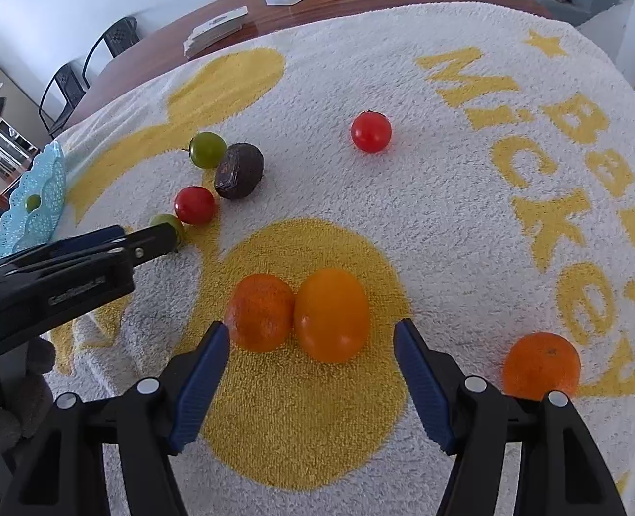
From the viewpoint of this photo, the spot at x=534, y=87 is 0.174m away.
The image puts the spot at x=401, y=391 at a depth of 0.132m.
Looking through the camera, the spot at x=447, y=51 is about 0.213m away.
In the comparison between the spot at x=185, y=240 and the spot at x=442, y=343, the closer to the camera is the spot at x=442, y=343.
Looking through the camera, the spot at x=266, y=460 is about 0.133m away.
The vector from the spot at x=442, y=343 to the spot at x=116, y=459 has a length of 0.228m.
